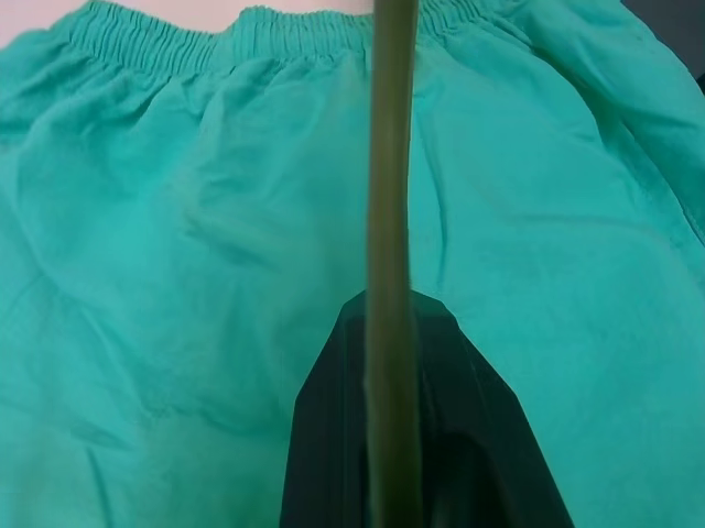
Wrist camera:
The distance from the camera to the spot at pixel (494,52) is 178 mm.
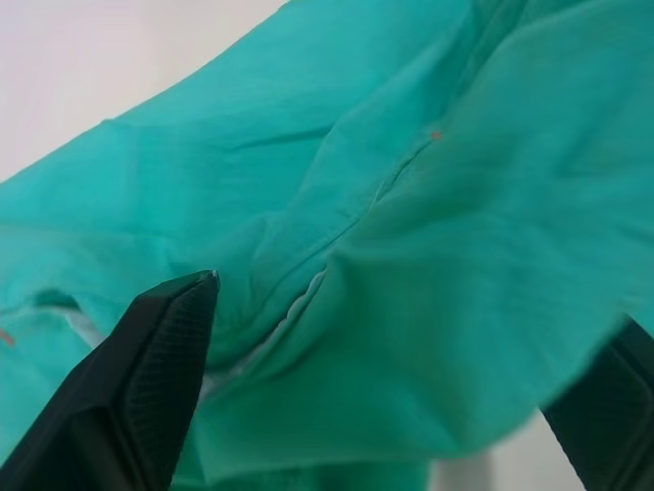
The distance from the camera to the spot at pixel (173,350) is 75 mm.
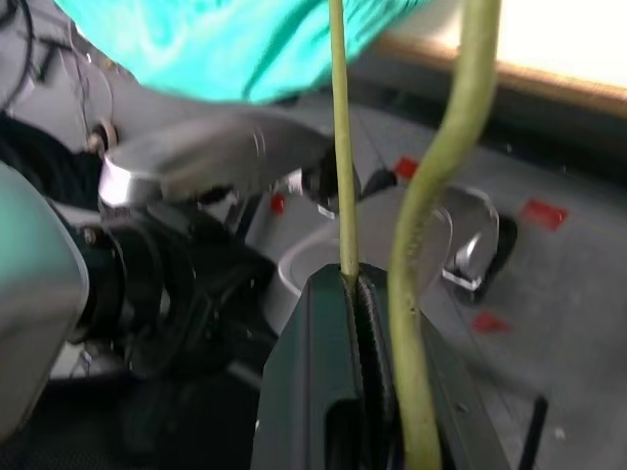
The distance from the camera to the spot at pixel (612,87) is 131 mm.
